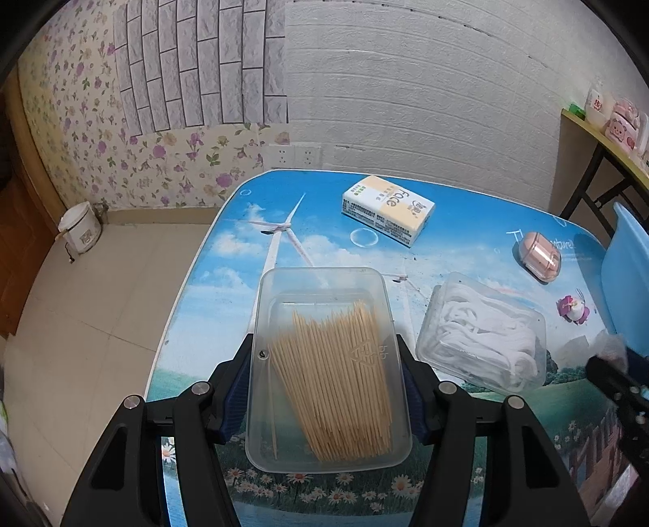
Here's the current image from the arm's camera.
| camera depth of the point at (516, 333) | 4.4 in |
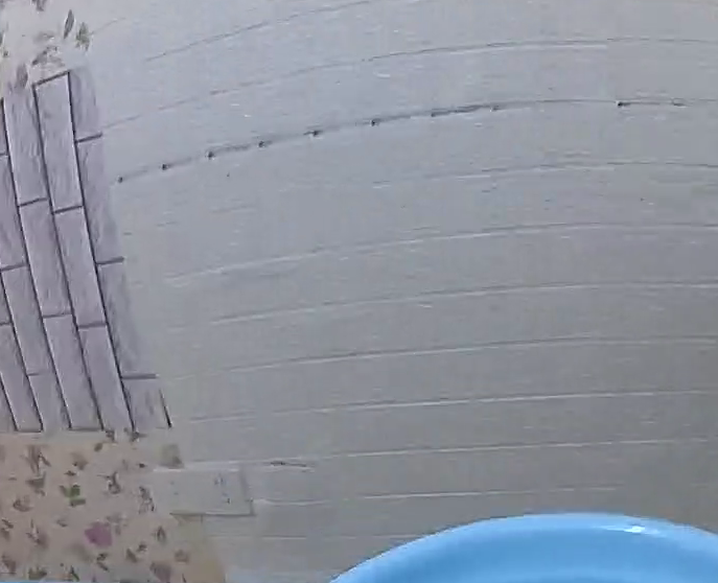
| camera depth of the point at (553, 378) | 32.5 in |
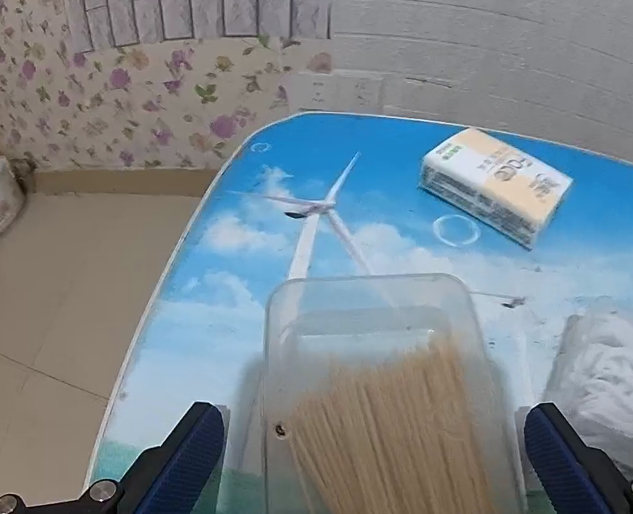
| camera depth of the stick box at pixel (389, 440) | 3.9 in |
